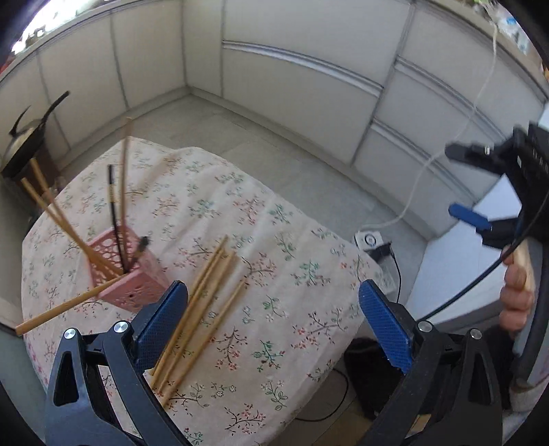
Question: How far back from the lens is pixel [375, 255]? Report lengths in centimetres. A rough figure will do.
Answer: 55

Question: Depth estimate for pixel [221, 159], please. Report lengths in centimetres. A rough figure will do.
Answer: 42

Question: Which is nearer to the camera, would you say: pixel [351, 182] or pixel [146, 188]?
Answer: pixel [146, 188]

